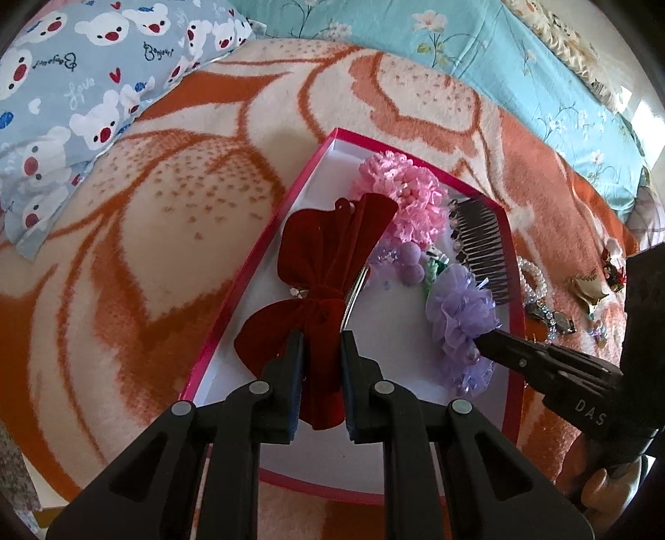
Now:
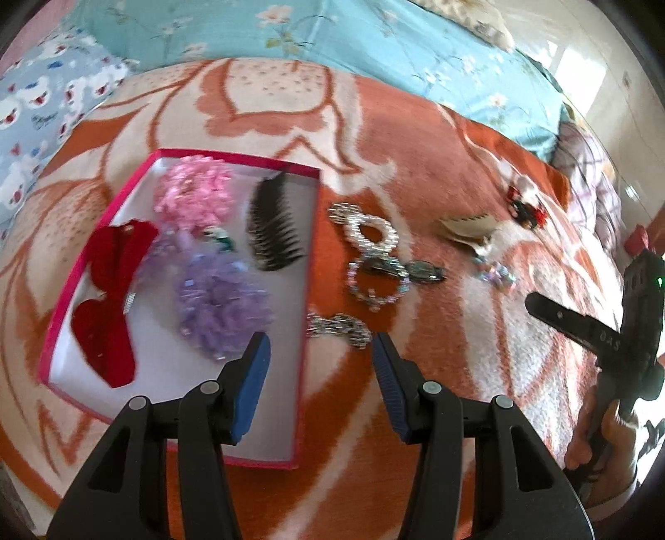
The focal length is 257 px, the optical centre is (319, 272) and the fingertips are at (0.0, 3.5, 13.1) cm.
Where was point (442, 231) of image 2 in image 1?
[573, 287]
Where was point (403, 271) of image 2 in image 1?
[552, 320]
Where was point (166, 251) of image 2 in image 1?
[386, 261]
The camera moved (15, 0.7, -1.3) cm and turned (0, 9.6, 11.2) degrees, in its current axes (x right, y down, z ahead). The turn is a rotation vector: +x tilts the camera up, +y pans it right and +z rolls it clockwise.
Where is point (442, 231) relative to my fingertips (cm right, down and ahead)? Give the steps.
Same point in image 1: (573, 287)
Lens distortion: too large to triangulate
Estimated depth ≈ 28.4 cm
Right of the camera ≈ 14.9 cm
Down from the camera ≈ -5.0 cm
From the fingertips = (right, down, depth) − fingertips = (14.9, -5.0, 28.4) − (0.0, 3.5, 13.1) = (14.9, -8.5, 15.3) cm
Between the fingers? no
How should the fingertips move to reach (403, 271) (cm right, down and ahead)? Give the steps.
Same point in image 1: (552, 320)
Lens distortion: too large to triangulate
Estimated depth ≈ 25.3 cm
Right of the camera ≈ 8.5 cm
Down from the camera ≈ -0.1 cm
From the fingertips = (right, down, depth) − fingertips = (8.5, -0.1, 25.3) − (0.0, 3.5, 13.1) = (8.5, -3.6, 12.2) cm
Between the fingers? no
